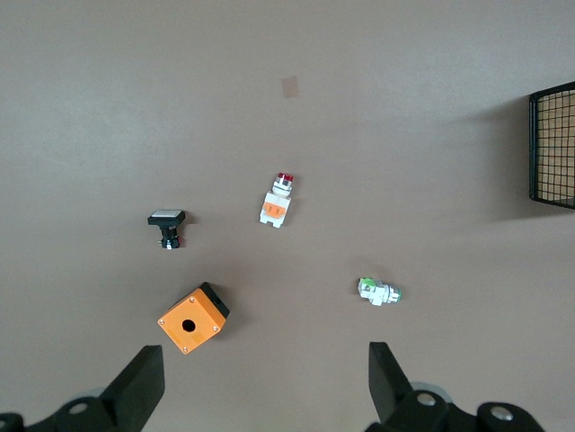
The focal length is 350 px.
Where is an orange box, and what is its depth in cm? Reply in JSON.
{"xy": [196, 319], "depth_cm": 53.8}
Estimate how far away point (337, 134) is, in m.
0.529
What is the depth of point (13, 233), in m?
0.599
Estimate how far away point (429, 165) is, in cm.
52.9
